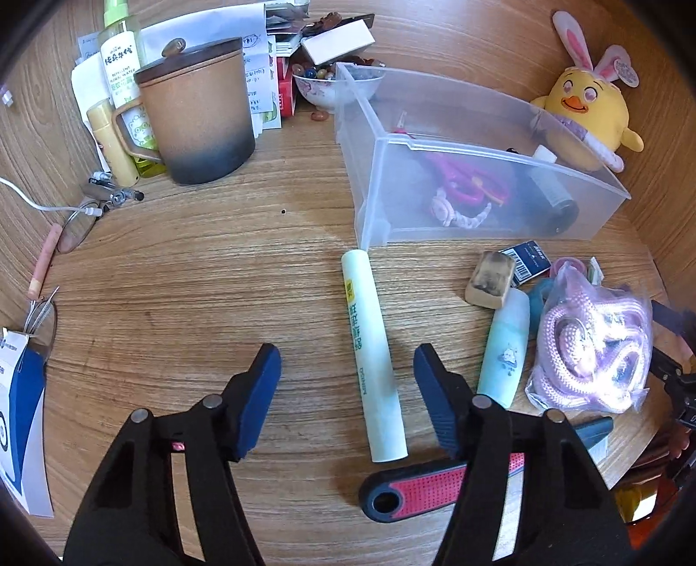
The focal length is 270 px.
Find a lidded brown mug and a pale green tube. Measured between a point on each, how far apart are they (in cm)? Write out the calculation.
Lidded brown mug: pixel (195, 113), depth ≈ 13.9 cm
Pale green tube: pixel (373, 356), depth ≈ 11.3 cm
Gap across the image ≈ 19.3 cm
Depth gap = 13.9 − 11.3 = 2.6 cm
Total distance = √(gap across the image² + depth gap²) = √(19.3² + 2.6²) = 19.5 cm
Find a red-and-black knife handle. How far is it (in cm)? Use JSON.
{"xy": [417, 487], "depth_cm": 8.1}
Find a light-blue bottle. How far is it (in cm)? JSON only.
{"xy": [504, 348], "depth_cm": 11.7}
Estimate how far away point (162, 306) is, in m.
0.133
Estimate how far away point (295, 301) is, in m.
0.141
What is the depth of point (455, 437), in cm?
6.4
